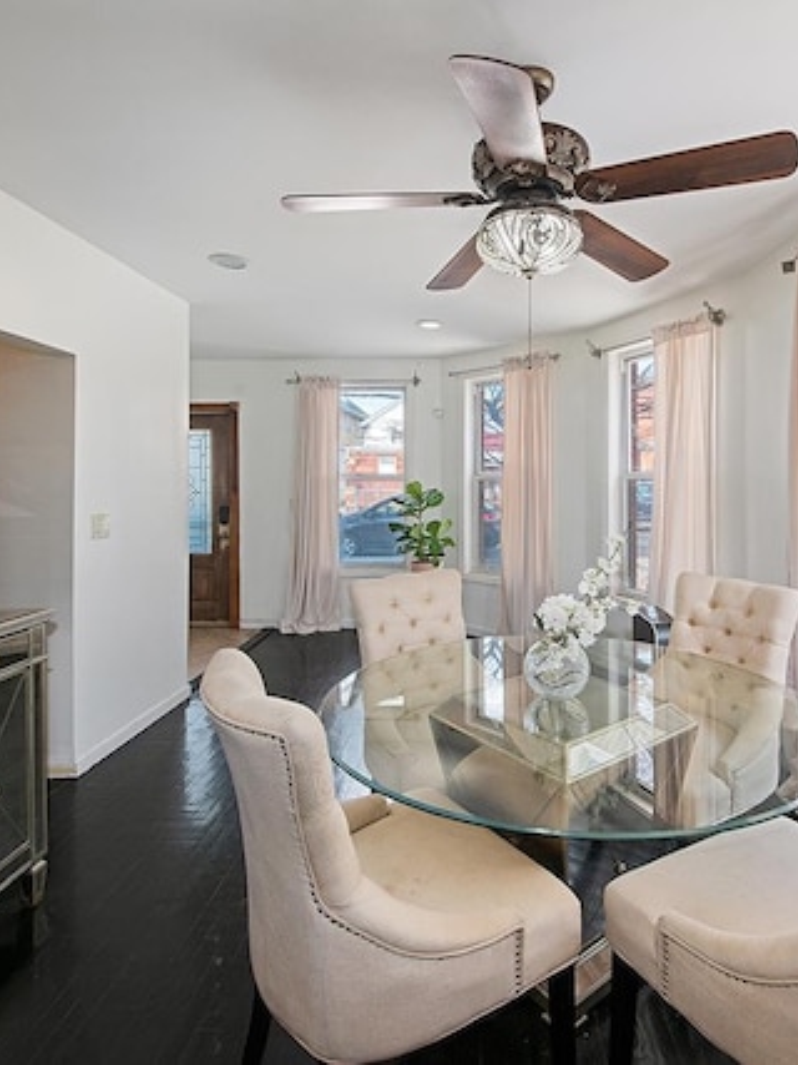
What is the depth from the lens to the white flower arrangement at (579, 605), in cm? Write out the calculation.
Edges: (534, 627), (623, 544)
True size parallel to the image plane ~ 37.0 cm
Apparent size = sqrt((623 - 534)**2 + (627 - 544)**2) = 122 px
Focal length ~ 630 px
Depth = focal length * true size / apparent size = 630 * 37.0 / 122 = 191.1 cm
